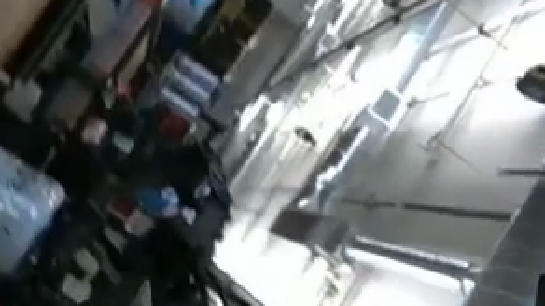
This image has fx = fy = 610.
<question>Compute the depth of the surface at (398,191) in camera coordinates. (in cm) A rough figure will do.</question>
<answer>about 406 cm</answer>
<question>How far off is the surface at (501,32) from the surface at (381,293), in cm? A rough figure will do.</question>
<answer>about 186 cm</answer>
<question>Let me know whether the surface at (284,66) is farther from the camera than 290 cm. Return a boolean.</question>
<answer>true</answer>
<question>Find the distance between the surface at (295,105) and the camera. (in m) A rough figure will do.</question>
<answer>about 5.42 m</answer>
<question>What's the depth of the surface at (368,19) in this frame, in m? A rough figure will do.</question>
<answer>about 5.19 m</answer>
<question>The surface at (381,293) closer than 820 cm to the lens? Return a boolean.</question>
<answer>true</answer>
